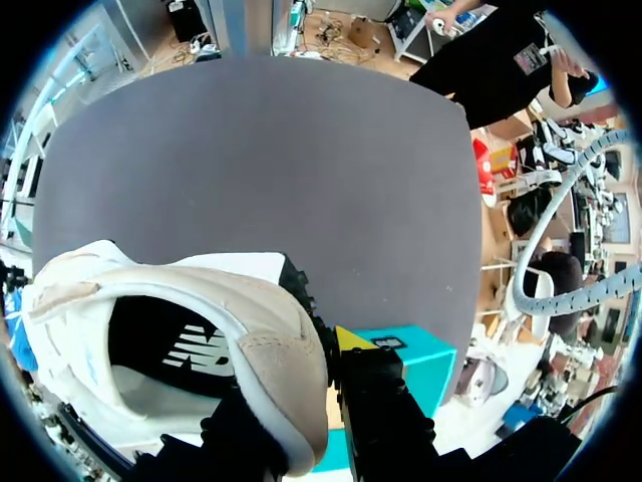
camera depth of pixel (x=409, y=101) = 429 mm.
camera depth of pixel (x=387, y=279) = 411 mm.
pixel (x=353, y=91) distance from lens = 402 mm.
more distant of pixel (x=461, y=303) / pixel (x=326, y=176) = Pixel (x=461, y=303).
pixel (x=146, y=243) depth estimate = 329 mm.
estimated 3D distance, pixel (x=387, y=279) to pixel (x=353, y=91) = 437 mm.
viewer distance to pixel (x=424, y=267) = 427 mm.
